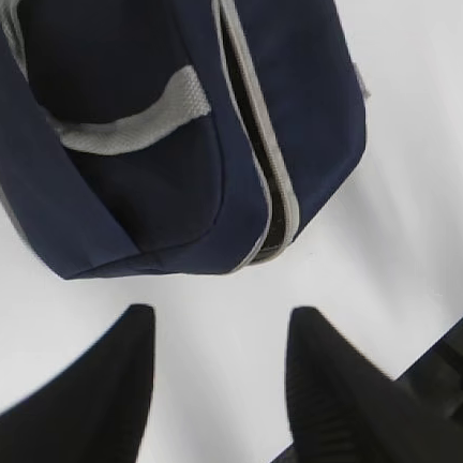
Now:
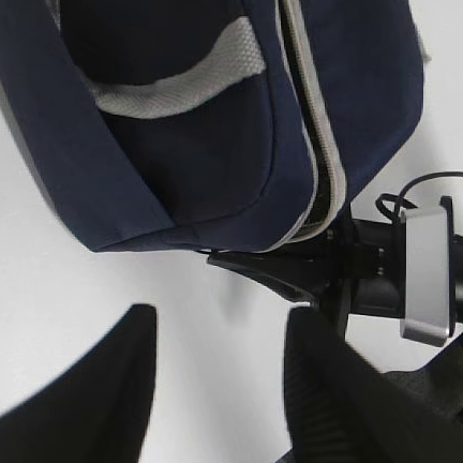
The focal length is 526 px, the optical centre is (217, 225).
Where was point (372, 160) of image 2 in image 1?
[322, 187]
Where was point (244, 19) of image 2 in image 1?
[189, 68]
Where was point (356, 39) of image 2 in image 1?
[302, 77]
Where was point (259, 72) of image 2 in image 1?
[206, 114]
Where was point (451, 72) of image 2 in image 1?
[410, 96]
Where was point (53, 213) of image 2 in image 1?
[25, 243]
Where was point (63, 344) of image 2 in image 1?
[38, 372]
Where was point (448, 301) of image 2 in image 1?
moved
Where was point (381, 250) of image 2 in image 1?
moved
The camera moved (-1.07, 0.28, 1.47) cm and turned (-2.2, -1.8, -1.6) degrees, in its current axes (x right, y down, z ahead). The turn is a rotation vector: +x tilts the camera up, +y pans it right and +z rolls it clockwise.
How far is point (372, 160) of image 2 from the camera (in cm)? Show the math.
In image 1: (322, 187)
Lens distortion: small
Corrected for the turn = (322, 187) rotated by (2.2, 1.8, 1.6) degrees = (341, 170)
Disparity in x = 341 - 372 = -31 px
Pixels from centre = 341 - 217 = 124 px
Depth = (focal length · move right - pixels from centre · move ahead) / disparity = (526 · (-1.07) - 124 · 1.47) / (-31) = (-562.82 - 182.28) / (-31) = -745.1 / (-31) = 24.0 cm
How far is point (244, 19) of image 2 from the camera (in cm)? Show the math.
In image 1: (189, 68)
Lens distortion: small
Corrected for the turn = (189, 68) rotated by (2.2, 1.8, 1.6) degrees = (210, 45)
Disparity in x = 210 - 244 = -34 px
Pixels from centre = 210 - 217 = -7 px
Depth = (focal length · move right - pixels from centre · move ahead) / disparity = (526 · (-1.07) - (-7) · 1.47) / (-34) = (-562.82 - (-10.29)) / (-34) = -552.53 / (-34) = 16.3 cm
